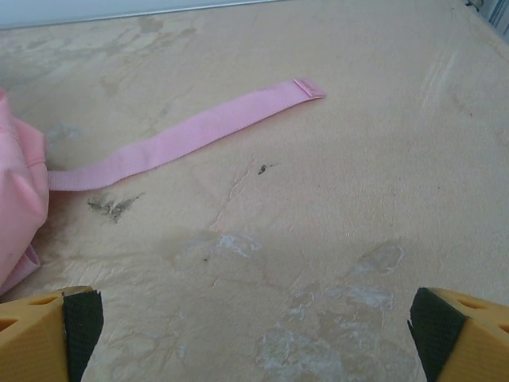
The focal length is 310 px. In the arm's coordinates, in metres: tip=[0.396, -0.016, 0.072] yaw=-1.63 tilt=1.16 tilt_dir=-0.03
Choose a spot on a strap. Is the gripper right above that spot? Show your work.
Strap: at (227, 118)
Spot straight below the gripper: (263, 349)
Gap right in the picture ~ -0.024 m
Gap up in the picture ~ 0.153 m
Picture right, in the arm's axes = (cos(yaw), sin(yaw)) = (cos(-1.63), sin(-1.63)) = (-0.059, -0.998)
Picture up, in the arm's axes = (-sin(yaw), cos(yaw)) = (0.998, -0.059)
Move = gap right * picture right + gap up * picture up = -0.024 * (-0.059, -0.998) + 0.153 * (0.998, -0.059) = (0.154, 0.015) m
New position = tip + move = (0.396, -0.016) + (0.154, 0.015) = (0.550, -0.001) m
Distance to move = sqrt(0.154**2 + 0.015**2) = 0.155 m
Lined up (within 0.02 m)? 0.155 >= 0.02, so no
